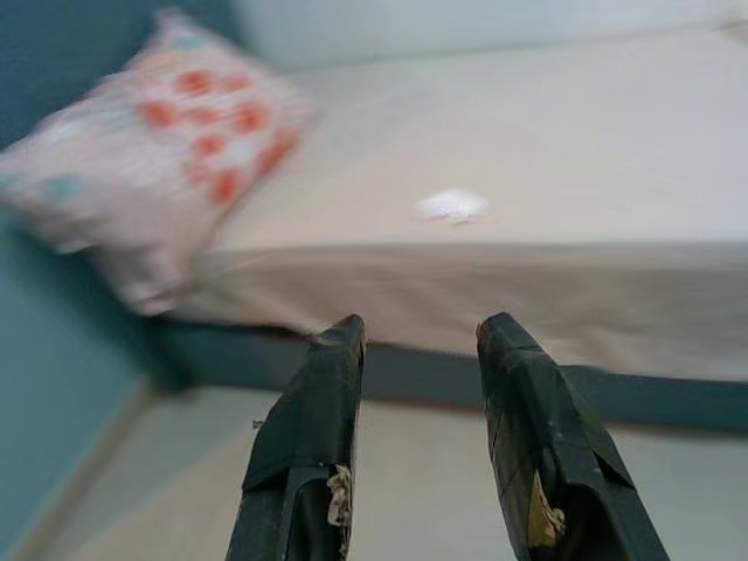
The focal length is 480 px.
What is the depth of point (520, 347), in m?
0.087
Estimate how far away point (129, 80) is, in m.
0.876
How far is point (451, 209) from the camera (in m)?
0.762
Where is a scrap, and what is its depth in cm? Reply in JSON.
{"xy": [454, 205], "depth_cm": 76.9}
